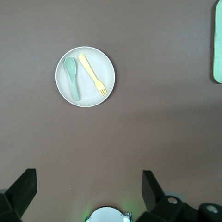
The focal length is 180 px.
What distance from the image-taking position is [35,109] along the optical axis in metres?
0.637

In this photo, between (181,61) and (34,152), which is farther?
(34,152)

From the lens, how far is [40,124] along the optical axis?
64.8 centimetres

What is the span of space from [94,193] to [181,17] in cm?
70.5

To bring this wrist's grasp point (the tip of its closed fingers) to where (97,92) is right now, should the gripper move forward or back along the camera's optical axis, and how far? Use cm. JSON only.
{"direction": "forward", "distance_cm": 46.5}

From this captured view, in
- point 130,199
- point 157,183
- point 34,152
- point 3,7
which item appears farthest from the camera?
point 130,199

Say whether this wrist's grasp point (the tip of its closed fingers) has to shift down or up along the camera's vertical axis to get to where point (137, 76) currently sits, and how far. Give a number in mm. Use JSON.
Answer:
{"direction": "up", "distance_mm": 182}

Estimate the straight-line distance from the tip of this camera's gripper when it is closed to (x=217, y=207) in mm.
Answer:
100

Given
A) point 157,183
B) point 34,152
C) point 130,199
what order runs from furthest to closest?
point 130,199
point 34,152
point 157,183

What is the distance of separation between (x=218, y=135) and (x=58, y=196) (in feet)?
2.174

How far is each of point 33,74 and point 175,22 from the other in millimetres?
502

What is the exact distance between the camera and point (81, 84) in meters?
0.621

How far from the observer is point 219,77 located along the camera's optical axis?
625mm

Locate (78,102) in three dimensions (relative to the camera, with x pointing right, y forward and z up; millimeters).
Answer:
(-117, 630, 28)

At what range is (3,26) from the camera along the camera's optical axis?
57.6cm

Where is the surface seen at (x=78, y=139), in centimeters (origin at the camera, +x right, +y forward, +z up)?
(-12.2, 66.4, -10.8)

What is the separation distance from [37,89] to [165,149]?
51.5 centimetres

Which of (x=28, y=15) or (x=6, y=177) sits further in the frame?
(x=6, y=177)

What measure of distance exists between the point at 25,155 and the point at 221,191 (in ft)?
2.558

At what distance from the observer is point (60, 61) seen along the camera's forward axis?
59.9cm

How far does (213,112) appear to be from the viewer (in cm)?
65.5

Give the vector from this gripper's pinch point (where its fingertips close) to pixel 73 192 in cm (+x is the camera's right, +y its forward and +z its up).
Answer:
(-13.2, 54.6, -26.3)

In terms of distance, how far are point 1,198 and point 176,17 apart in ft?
2.165

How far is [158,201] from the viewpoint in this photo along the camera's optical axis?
11.3 cm

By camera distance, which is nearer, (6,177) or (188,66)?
(188,66)

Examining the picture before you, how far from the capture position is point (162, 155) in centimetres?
68.2

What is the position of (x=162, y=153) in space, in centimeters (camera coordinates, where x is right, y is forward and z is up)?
(19.5, 68.2, -16.1)
